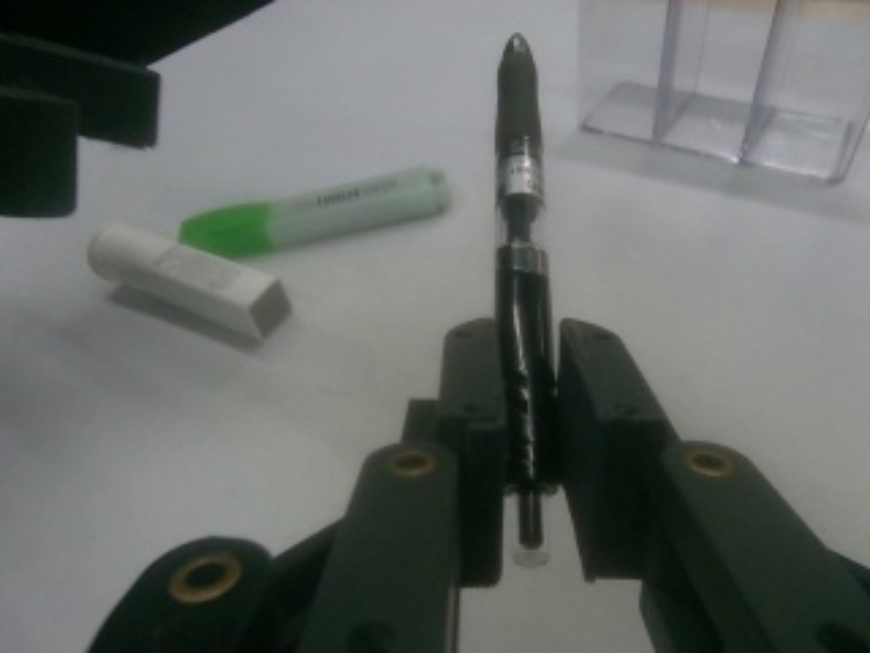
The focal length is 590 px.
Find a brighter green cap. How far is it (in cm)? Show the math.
Pixel: (227, 229)
Opposite edges: (180, 234), (264, 228)
Apparent size = sqrt((264 - 180)^2 + (234 - 228)^2) = 84 px
Physical size ≈ 3.7 cm
Depth = focal length * physical size / apparent size = 590 * 3.7 / 84 = 26.0 cm
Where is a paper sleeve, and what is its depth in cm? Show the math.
Pixel: (188, 281)
Opposite edges: (178, 305), (198, 252)
Apparent size = sqrt((198 - 178)^2 + (305 - 252)^2) = 57 px
Physical size ≈ 2.2 cm
Depth = focal length * physical size / apparent size = 590 * 2.2 / 57 = 22.8 cm
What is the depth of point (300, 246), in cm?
26.5
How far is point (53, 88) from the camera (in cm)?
17.1
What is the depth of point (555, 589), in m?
0.154
